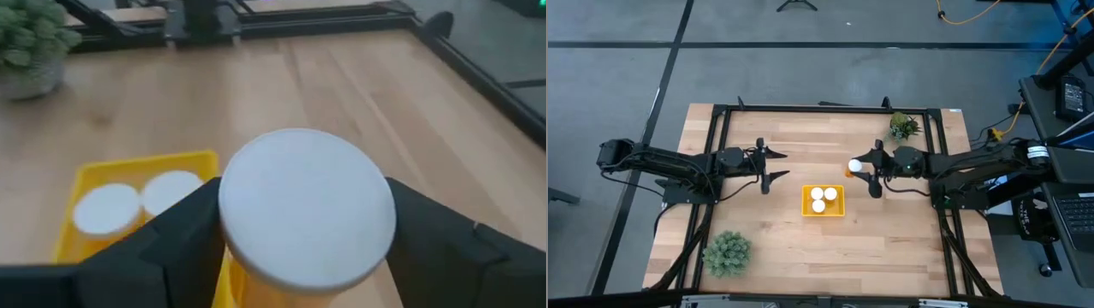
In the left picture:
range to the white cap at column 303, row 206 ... 8.2 centimetres
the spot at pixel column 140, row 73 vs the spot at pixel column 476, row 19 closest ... the spot at pixel column 140, row 73
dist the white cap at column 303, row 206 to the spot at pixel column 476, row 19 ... 342.8 centimetres
